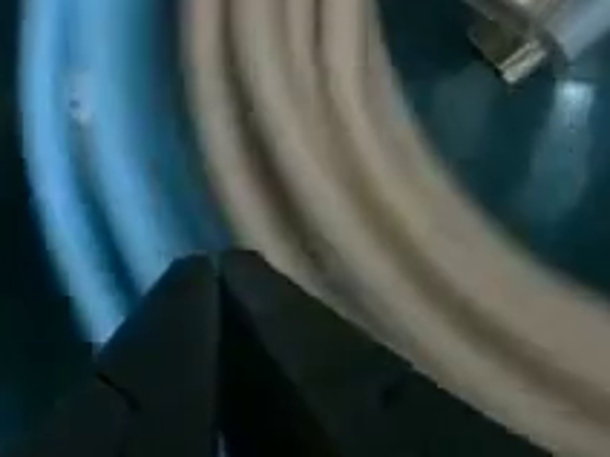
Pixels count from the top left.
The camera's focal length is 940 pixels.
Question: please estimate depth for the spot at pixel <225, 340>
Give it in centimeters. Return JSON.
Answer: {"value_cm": 8.8}

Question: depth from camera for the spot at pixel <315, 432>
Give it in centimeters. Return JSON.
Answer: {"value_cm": 7.1}

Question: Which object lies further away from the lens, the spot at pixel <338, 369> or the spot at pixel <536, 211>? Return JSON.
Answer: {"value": "spot at pixel <536, 211>"}

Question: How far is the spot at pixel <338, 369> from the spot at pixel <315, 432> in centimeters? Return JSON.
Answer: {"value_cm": 0.8}

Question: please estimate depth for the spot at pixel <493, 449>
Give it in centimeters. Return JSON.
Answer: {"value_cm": 6.7}

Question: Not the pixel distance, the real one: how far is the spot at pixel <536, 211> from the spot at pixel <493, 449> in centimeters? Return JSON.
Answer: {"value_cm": 14.7}

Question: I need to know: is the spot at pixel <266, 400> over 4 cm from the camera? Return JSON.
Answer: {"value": true}

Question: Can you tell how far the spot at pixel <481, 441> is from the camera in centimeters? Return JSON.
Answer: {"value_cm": 6.8}

